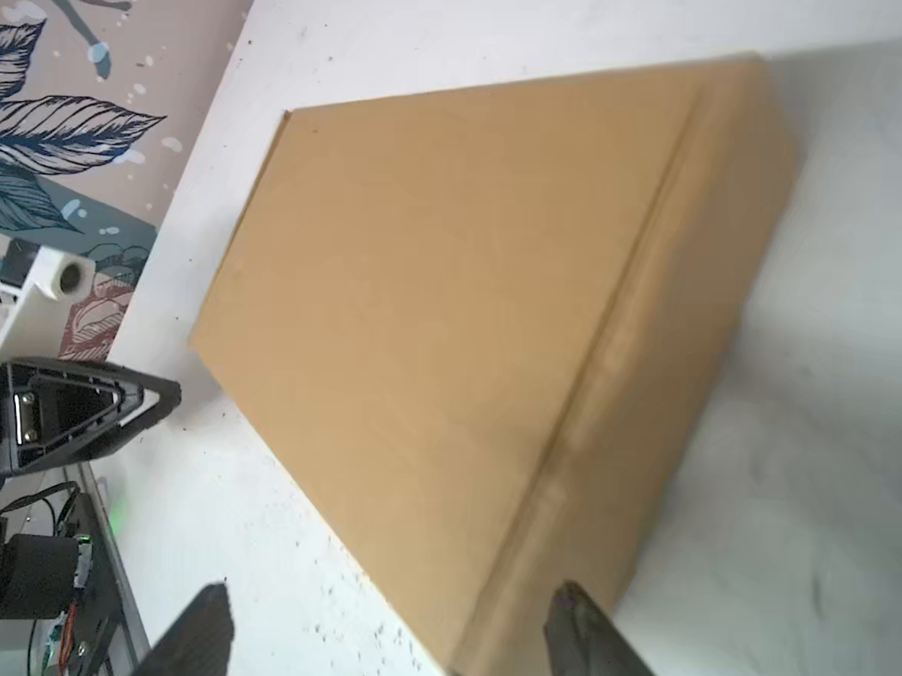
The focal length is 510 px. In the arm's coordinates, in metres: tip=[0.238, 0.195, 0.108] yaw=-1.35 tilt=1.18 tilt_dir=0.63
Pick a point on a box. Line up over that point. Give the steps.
Box: at (467, 323)
Where the gripper would land: (517, 621)
Offset right in the picture ~ -0.002 m
Offset up in the picture ~ 0.073 m
Picture right, in the arm's axes = (cos(yaw), sin(yaw)) = (cos(-1.35), sin(-1.35)) = (0.219, -0.976)
Picture up, in the arm's axes = (-sin(yaw), cos(yaw)) = (0.976, 0.219)
Move = offset right * picture right + offset up * picture up = -0.002 * (0.219, -0.976) + 0.073 * (0.976, 0.219) = (0.071, 0.018) m
Target = tip + move = (0.238, 0.195) + (0.071, 0.018) = (0.309, 0.213) m
Length of the move = sqrt(0.071**2 + 0.018**2) = 0.073 m
Lined up to begin with (within 0.02 m)? 0.073 >= 0.02, so no
